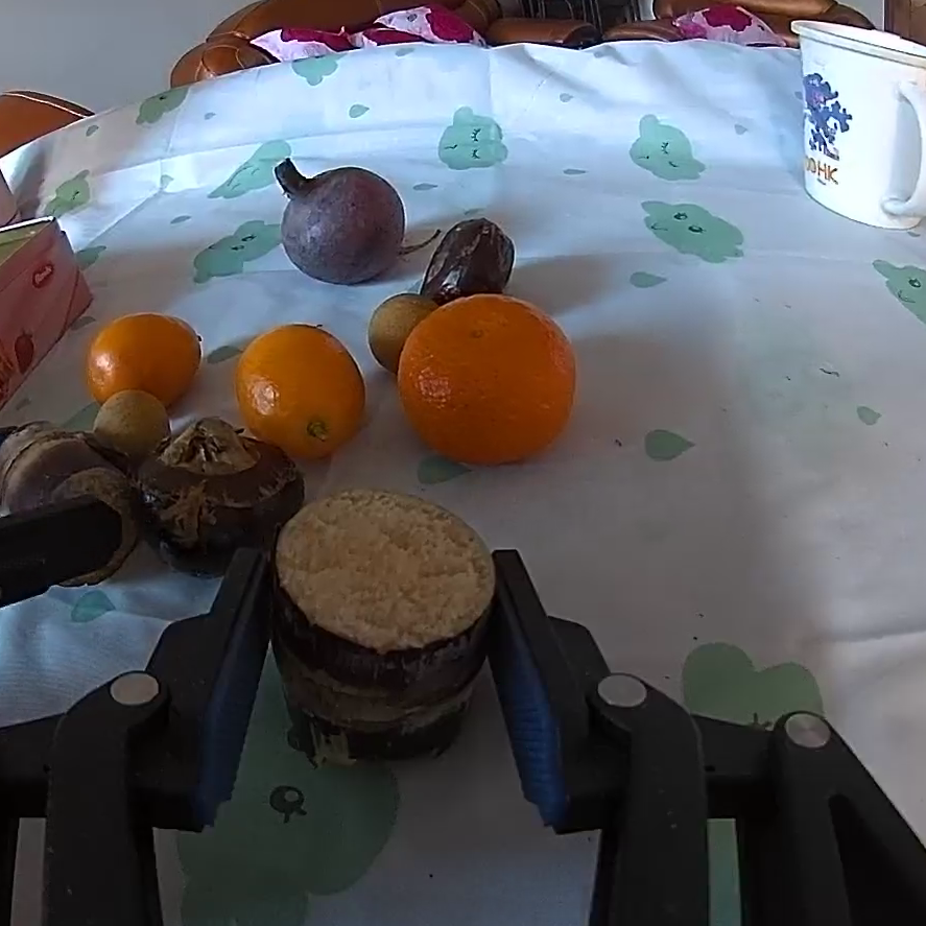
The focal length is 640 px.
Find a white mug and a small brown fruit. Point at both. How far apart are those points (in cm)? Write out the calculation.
White mug: pixel (877, 94), depth ≈ 20.5 cm
Small brown fruit: pixel (390, 316), depth ≈ 20.4 cm
Offset in the image plane ≈ 26.0 cm
Depth offset = 20.5 - 20.4 = 0.1 cm
Straight-line distance = sqrt(offset in the image plane^2 + depth offset^2) = sqrt(26.0^2 + 0.1^2) = 26.0 cm
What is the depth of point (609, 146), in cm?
35.5
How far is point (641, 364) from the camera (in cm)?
19.2
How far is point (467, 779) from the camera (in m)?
0.10
